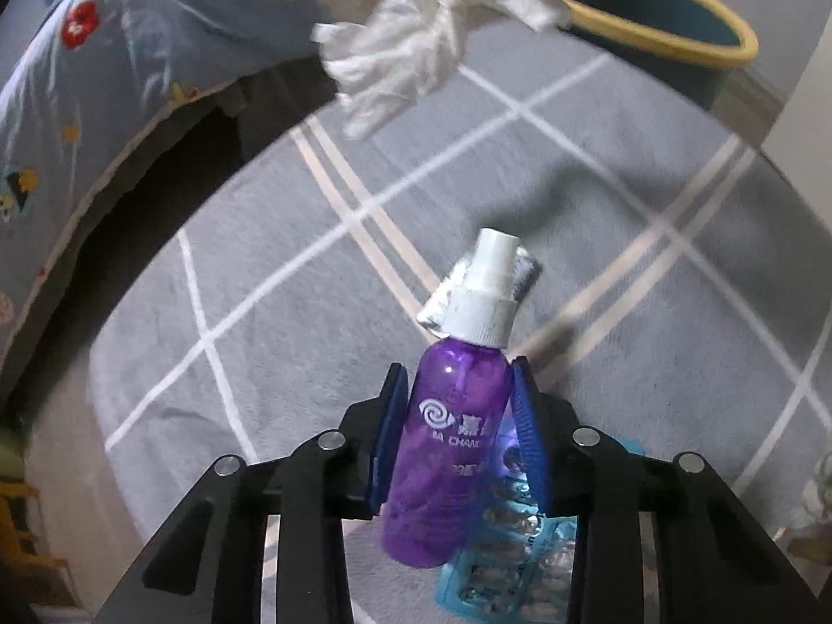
[request] A time-of-flight sensor at the camera times light round trips. Which gives the longer round trip: the blue blister pack or the silver sachet at pixel (526,267)?
[reply] the silver sachet
[request] If y grows downward from the top of the photo, does the blue blister pack have a smaller y than the silver sachet at pixel (526,267)?
[reply] no
[request] If someone said the silver sachet at pixel (526,267) is farther from the camera than the blue blister pack, would they be wrong or right?
[reply] right
[request] When a scanner sweeps this picture from top to bottom, does it reach the blue blister pack earlier than the silver sachet at pixel (526,267)?
[reply] no
